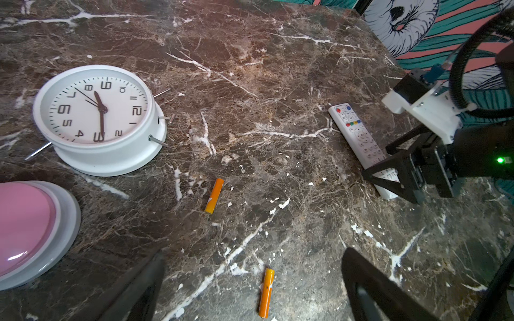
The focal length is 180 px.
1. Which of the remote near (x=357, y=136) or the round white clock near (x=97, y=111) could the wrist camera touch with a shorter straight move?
the round white clock
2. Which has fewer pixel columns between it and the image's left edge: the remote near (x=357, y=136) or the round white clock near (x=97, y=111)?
the round white clock
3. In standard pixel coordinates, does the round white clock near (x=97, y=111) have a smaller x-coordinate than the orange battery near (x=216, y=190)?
yes
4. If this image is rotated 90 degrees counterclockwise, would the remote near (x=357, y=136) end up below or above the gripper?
above
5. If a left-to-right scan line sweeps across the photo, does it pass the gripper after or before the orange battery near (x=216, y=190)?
after
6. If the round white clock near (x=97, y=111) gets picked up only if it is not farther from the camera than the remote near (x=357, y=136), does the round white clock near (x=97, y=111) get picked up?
yes
